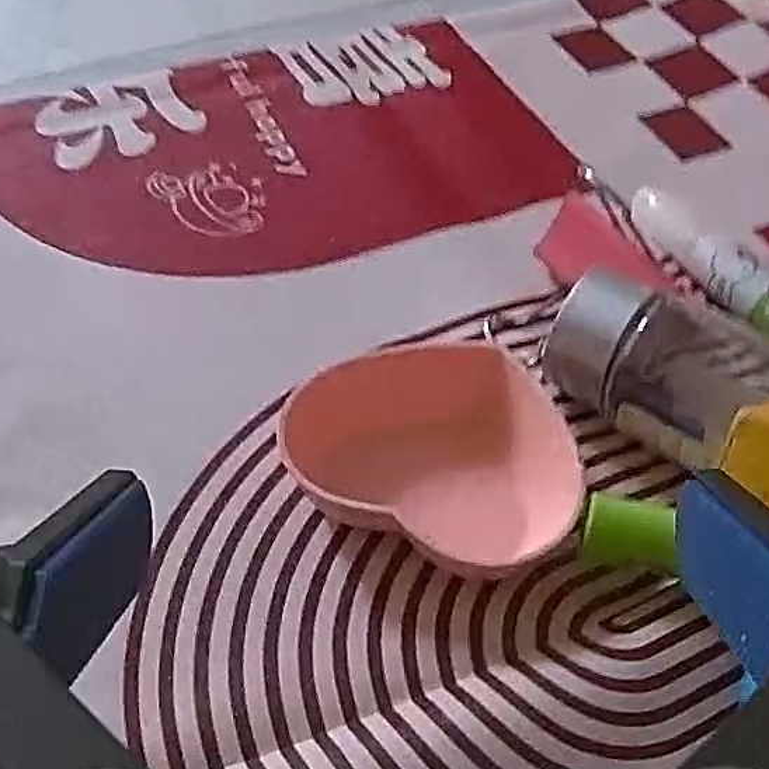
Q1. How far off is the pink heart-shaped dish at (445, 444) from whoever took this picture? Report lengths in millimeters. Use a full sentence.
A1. From the viewpoint of this photo, the pink heart-shaped dish at (445, 444) is 272 mm away.

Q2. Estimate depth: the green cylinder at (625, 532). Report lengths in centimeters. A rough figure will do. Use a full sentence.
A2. The green cylinder at (625, 532) has a depth from the camera of 23 cm.

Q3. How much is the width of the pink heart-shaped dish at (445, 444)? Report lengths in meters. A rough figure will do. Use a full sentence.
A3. A gripper closing on the pink heart-shaped dish at (445, 444) needs an opening of about 0.08 m.

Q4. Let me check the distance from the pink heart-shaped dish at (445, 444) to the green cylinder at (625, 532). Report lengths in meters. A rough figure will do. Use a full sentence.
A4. As the crow flies, the pink heart-shaped dish at (445, 444) to the green cylinder at (625, 532) is 0.06 m.

